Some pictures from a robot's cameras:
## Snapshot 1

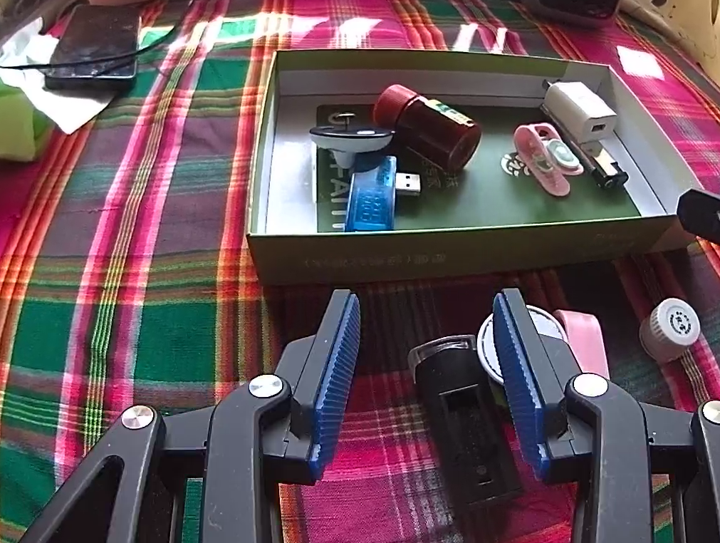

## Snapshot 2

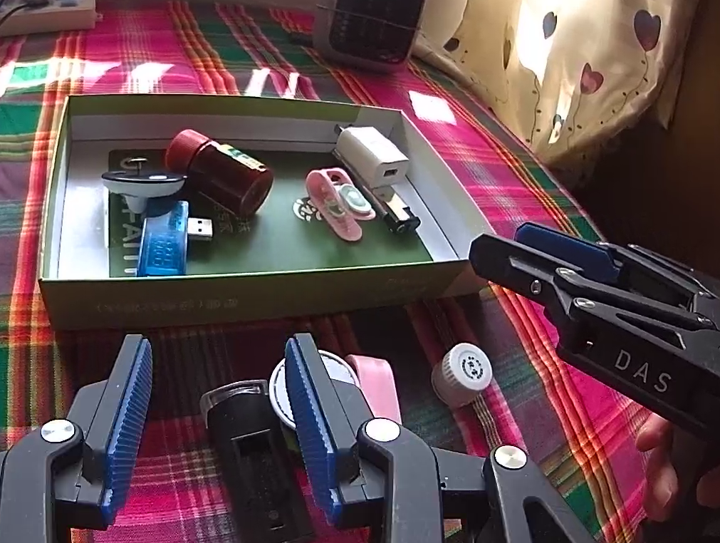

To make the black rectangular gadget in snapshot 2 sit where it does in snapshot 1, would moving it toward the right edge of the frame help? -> Yes
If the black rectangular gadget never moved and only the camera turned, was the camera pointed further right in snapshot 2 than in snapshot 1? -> Yes
